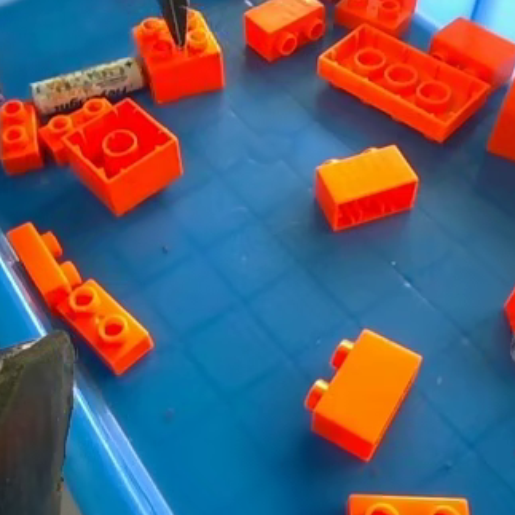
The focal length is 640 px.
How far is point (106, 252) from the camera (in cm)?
22.0
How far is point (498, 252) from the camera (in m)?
0.21
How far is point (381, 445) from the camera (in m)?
0.18
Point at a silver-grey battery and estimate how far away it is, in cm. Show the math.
Location: (61, 94)
Endpoints: (33, 102), (142, 72)
Apparent span = √((142 - 33)² + (102 - 72)²) = 113 px
Physical span ≈ 4.5 cm
Depth = focal length · physical span / apparent span = 640 · 4.5 / 113 = 25.5 cm
